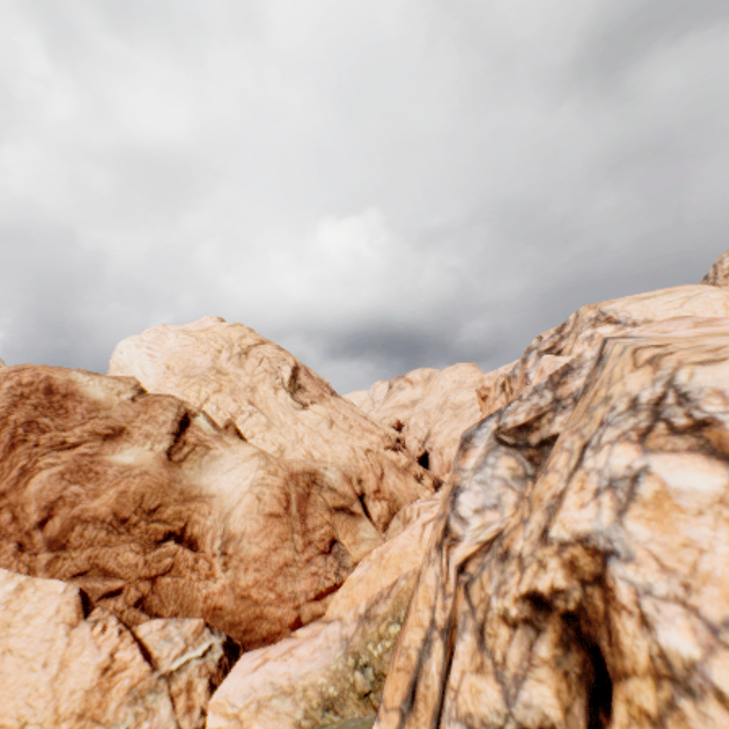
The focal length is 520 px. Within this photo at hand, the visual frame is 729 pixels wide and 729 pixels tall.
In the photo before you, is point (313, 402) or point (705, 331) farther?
point (313, 402)

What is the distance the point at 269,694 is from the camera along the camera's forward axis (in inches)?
641

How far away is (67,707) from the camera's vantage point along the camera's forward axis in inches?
598

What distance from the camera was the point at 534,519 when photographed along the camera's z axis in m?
6.51

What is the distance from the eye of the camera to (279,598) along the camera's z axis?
20.4 metres

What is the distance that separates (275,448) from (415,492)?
8201 millimetres

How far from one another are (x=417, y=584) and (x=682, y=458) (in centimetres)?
589

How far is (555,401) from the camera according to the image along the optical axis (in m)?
9.58

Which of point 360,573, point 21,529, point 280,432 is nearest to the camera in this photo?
point 21,529

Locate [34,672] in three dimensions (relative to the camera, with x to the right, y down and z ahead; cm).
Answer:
(-937, 877, 1572)

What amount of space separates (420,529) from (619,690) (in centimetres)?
1595

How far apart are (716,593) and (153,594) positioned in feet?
62.1

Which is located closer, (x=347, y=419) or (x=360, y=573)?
(x=360, y=573)

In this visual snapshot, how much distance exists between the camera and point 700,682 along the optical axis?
13.9 ft

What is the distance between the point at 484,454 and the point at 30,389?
1885 cm

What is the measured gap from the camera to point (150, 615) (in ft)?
62.2

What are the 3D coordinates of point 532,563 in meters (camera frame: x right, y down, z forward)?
(1.98, 2.32, 6.16)

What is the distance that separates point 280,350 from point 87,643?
1896 centimetres

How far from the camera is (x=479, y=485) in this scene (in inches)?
367

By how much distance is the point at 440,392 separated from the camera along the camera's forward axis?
74.1 m

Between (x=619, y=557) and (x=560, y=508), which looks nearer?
(x=619, y=557)

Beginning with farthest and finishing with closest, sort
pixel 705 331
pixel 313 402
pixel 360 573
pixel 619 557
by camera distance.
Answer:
pixel 313 402
pixel 360 573
pixel 705 331
pixel 619 557

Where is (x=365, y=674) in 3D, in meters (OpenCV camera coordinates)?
(0.06, 8.87, 15.48)
